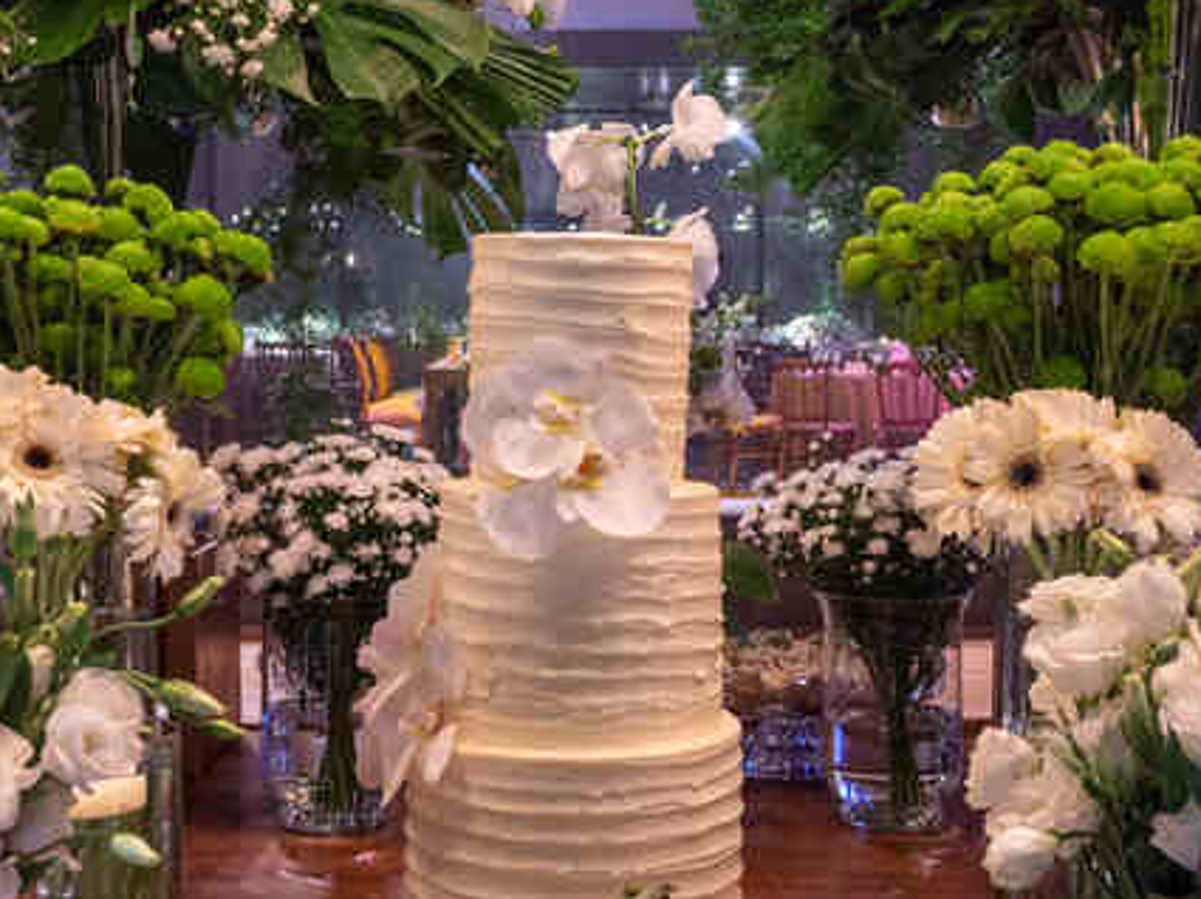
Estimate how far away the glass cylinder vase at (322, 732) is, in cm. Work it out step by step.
Edges: (316, 601), (326, 836)
Physical size ≈ 22.3 cm
Size in the image = √((326 − 316)² + (836 − 601)²) = 235 px
Focal length ≈ 1890 px
Depth = focal length × physical size ÷ size in the image = 1890 × 22.3 ÷ 235 = 179.3 cm
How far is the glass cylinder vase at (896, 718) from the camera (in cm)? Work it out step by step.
Edges: (894, 596), (887, 831)
Physical size ≈ 22.4 cm
Size in the image = √((894 − 887)² + (831 − 596)²) = 235 px
Depth = focal length × physical size ÷ size in the image = 1890 × 22.4 ÷ 235 = 180.2 cm
